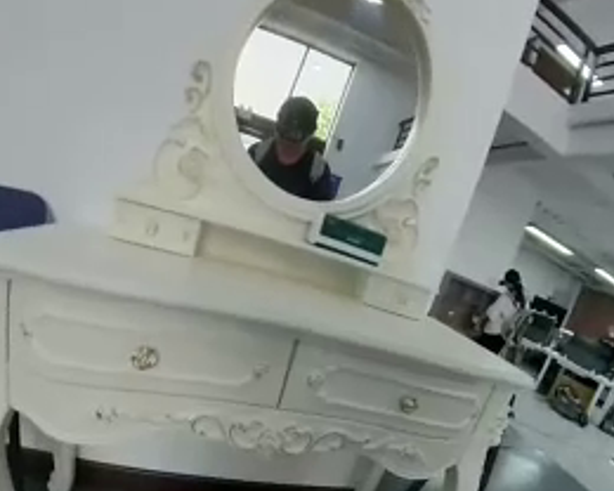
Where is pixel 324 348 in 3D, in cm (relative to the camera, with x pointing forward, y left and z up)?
(49.6, -2.4, -14.6)

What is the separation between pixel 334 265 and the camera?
836 millimetres

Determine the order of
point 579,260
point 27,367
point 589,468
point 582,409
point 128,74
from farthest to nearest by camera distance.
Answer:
point 579,260
point 582,409
point 589,468
point 128,74
point 27,367

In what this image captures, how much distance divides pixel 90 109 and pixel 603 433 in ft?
19.86

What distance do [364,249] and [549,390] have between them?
545.6cm

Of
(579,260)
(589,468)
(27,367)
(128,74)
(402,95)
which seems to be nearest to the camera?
(27,367)

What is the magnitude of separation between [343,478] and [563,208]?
15.302ft

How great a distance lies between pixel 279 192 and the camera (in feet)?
2.79

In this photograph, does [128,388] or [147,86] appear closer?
[128,388]

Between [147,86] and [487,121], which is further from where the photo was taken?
[487,121]

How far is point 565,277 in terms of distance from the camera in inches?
189.67

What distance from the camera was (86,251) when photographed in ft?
1.74

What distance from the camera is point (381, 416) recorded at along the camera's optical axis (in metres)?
0.51

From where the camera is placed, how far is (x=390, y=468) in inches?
20.47

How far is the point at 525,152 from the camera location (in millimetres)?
3266

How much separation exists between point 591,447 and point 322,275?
4301mm

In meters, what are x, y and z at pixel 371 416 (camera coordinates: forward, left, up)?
(0.513, -0.102, -0.270)

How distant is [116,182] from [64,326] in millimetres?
472

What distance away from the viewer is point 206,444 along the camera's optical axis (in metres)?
0.89

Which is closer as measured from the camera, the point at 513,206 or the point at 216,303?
the point at 216,303

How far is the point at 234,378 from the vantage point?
47.5 centimetres

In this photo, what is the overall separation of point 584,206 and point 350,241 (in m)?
4.38

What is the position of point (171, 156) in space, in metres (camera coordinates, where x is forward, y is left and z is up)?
(0.803, 0.294, 0.201)
